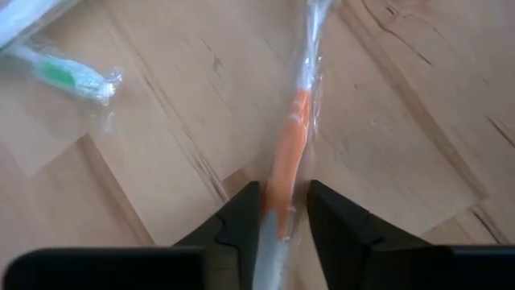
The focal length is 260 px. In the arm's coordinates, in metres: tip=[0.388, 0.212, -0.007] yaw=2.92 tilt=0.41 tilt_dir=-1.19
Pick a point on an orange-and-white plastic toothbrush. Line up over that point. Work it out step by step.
Orange-and-white plastic toothbrush: pixel (278, 206)
Going straight down, the gripper lands at: (287, 188)
Gap right in the picture ≈ -0.001 m
Gap up in the picture ≈ -0.003 m
Picture right, in the arm's axes = (cos(yaw), sin(yaw)) = (cos(2.92), sin(2.92)) = (-0.976, 0.220)
Picture up, in the arm's axes = (-sin(yaw), cos(yaw)) = (-0.220, -0.976)
Move = gap right · picture right + gap up · picture up = -0.001 · (-0.976, 0.220) + (-0.003) · (-0.220, -0.976) = (0.002, 0.003) m
Target = tip + move = (0.388, 0.212) + (0.002, 0.003) = (0.390, 0.215) m
Distance to move = √(0.002² + 0.003²) = 0.004 m
Lined up to begin with (within 0.02 m)? 0.004 < 0.02, so yes
